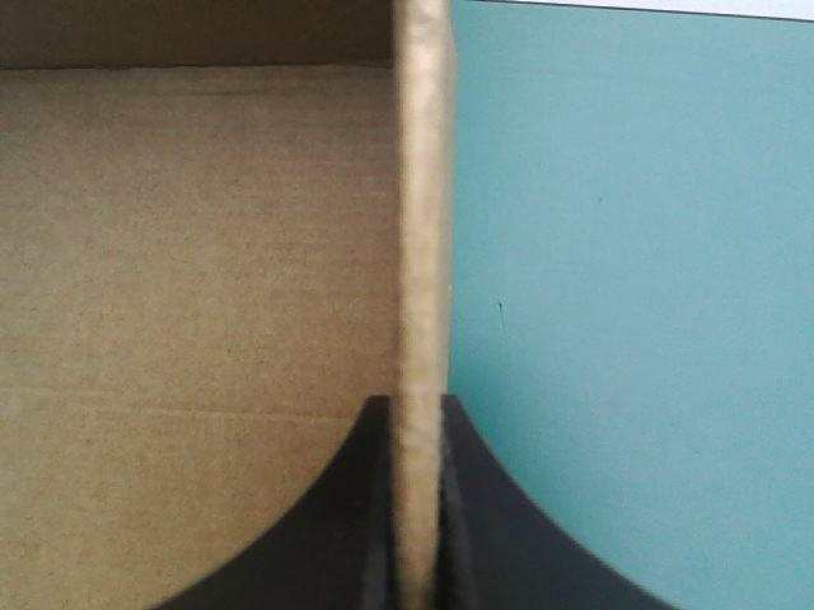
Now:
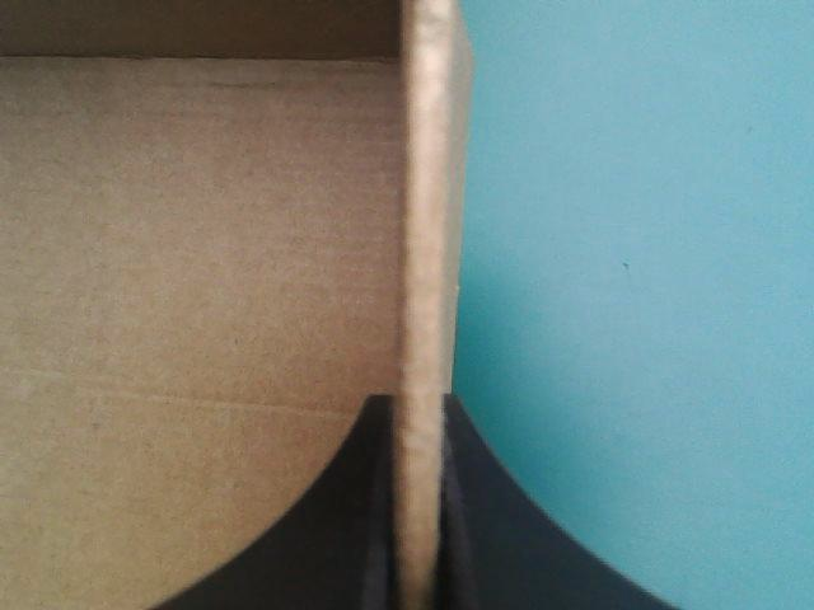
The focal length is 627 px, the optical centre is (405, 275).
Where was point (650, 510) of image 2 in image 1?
hidden
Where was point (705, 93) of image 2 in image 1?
[561, 177]
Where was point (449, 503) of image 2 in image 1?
on the gripper
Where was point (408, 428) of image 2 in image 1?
moved
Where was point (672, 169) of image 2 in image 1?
[534, 234]
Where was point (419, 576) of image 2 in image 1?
moved
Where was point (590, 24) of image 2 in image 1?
[479, 122]
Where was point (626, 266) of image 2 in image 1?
[496, 309]
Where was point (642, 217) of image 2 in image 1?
[511, 271]
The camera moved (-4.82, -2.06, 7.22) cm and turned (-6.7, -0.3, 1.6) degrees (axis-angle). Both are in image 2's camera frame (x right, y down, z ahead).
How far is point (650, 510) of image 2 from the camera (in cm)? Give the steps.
In image 1: hidden, so can't triangulate
Estimated depth ≈ 27.3 cm
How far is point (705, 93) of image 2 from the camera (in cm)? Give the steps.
In image 1: (561, 177)
Lens distortion: small
Without the rotation = (561, 177) rotated by (6.7, 0.3, -1.6) degrees = (565, 95)
Shift in x = 565 - 705 = -140 px
Pixels from centre = 565 - 405 = 160 px
Depth = (focal length · move right - pixels from centre · move ahead) / shift = (627 · (-4.82) - 160 · 7.22) / (-140) = (-3022.14 - 1155.2) / (-140) = -4177.34 / (-140) = 29.8 cm
